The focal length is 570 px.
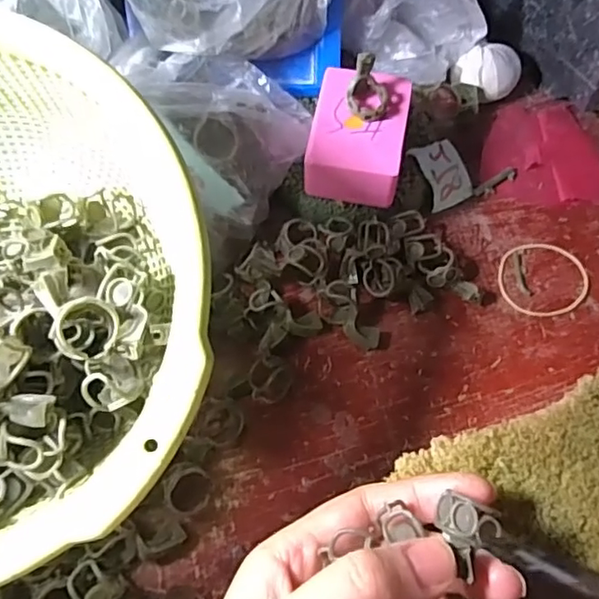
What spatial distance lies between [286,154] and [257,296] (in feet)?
0.257

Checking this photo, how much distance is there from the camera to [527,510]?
22.2 centimetres

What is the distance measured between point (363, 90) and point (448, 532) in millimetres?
216

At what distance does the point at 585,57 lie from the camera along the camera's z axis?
0.337 meters

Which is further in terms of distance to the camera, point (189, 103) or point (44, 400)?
point (189, 103)

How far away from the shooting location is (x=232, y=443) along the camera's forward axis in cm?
27.6

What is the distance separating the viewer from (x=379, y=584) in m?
0.156

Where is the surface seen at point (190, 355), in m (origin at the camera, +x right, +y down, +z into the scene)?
(-0.035, 0.018, 0.187)

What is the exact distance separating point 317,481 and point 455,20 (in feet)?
0.943

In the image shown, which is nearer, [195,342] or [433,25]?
[195,342]

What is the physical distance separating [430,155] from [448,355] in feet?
0.389

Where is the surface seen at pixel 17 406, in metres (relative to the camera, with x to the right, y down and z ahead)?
(-0.096, 0.036, 0.204)

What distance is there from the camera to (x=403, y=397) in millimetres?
284

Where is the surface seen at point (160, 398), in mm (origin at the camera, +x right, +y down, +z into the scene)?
(-44, 32, 189)

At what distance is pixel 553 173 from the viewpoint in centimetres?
34.5

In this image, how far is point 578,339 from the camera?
0.980 ft

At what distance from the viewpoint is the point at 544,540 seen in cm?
21.7

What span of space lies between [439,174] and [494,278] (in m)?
0.068

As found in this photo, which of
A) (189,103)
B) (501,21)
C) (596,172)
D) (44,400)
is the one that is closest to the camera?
(44,400)

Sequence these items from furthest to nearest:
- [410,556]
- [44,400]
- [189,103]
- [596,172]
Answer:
1. [596,172]
2. [189,103]
3. [44,400]
4. [410,556]

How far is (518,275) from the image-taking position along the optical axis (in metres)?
0.315

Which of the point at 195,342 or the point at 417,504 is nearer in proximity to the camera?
the point at 195,342

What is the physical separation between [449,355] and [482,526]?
0.386ft
